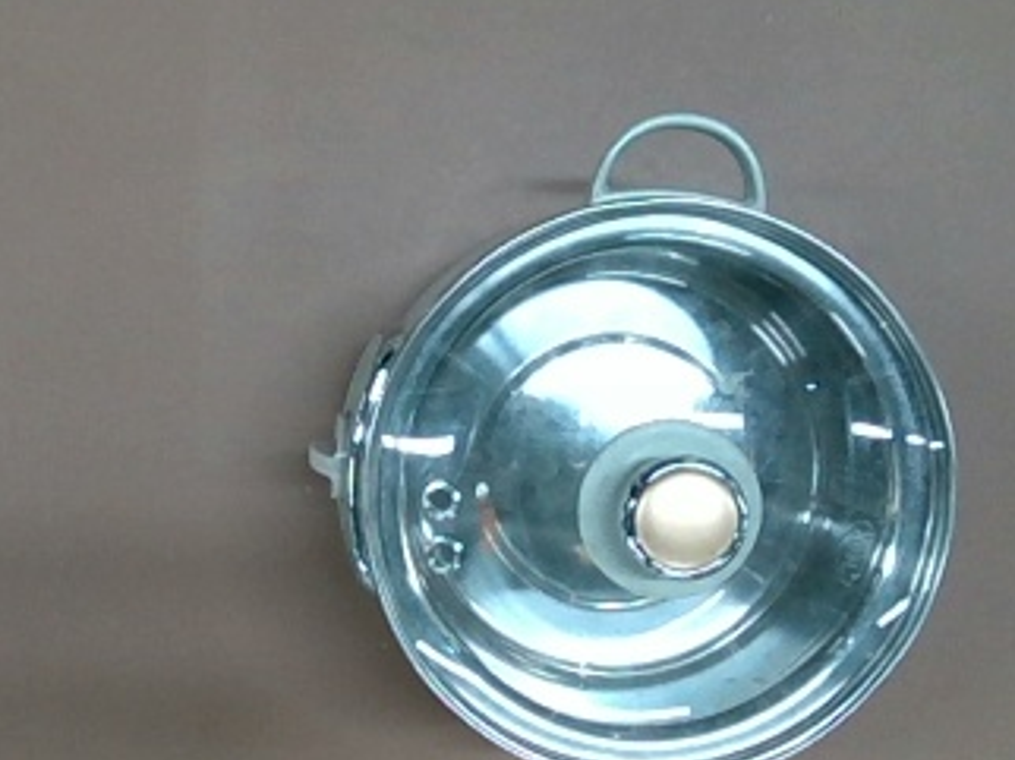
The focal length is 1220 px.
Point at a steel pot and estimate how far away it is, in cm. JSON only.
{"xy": [660, 509], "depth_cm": 44.5}
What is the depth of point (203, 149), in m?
0.611
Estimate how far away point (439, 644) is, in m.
0.509
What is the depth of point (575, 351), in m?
0.597
